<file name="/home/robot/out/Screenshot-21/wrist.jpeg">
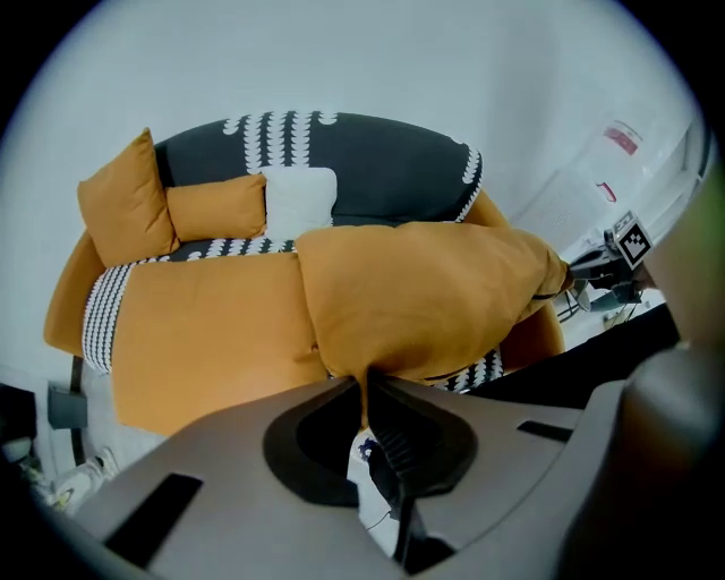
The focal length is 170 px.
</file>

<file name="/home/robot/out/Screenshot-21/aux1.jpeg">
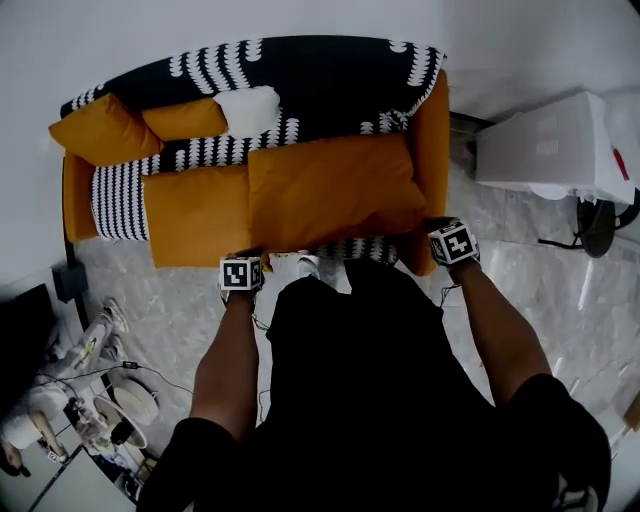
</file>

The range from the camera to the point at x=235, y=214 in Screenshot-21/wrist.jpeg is 38.6 cm.
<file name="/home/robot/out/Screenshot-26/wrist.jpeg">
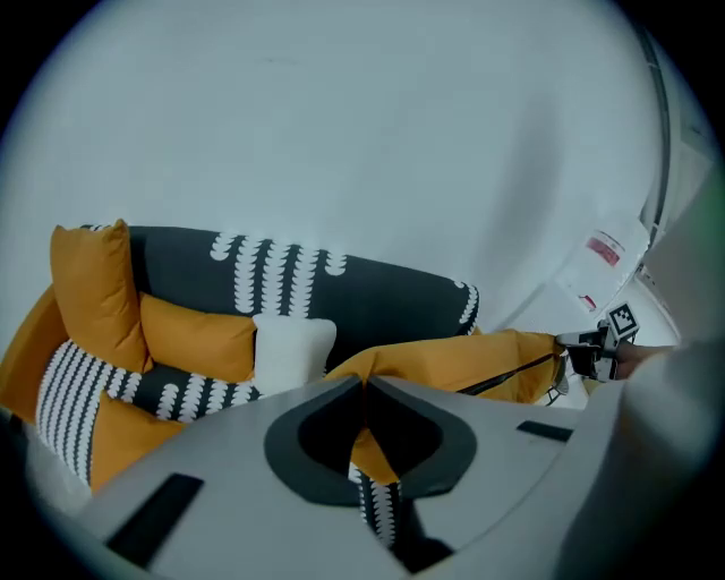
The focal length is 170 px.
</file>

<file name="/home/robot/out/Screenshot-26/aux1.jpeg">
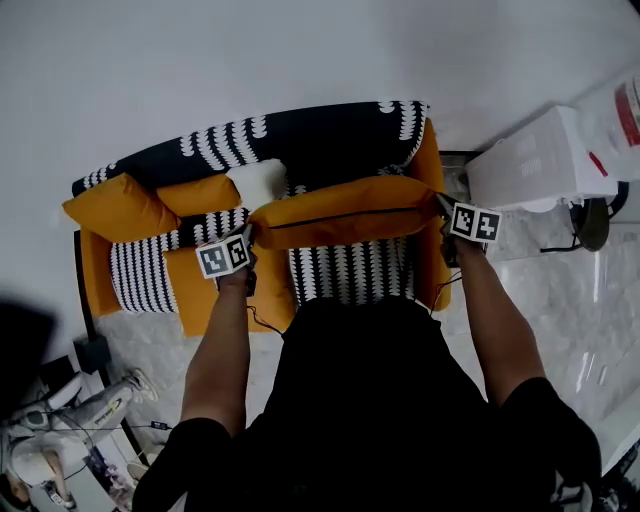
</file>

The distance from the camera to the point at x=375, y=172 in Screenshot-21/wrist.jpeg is 44.9 cm.
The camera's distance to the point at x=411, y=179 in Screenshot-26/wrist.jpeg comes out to 32.4 cm.
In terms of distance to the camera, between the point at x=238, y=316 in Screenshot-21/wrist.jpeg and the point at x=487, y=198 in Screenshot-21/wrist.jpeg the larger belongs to the point at x=487, y=198 in Screenshot-21/wrist.jpeg.
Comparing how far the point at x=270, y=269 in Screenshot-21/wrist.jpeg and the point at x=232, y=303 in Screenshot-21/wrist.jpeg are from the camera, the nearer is the point at x=232, y=303 in Screenshot-21/wrist.jpeg.
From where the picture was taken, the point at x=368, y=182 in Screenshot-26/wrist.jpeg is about 32.3 cm away.
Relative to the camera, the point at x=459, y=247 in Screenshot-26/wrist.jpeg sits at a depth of 45.4 cm.
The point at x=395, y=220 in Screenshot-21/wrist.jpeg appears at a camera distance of 58.1 cm.
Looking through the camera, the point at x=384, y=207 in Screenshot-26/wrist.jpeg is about 36.3 cm away.
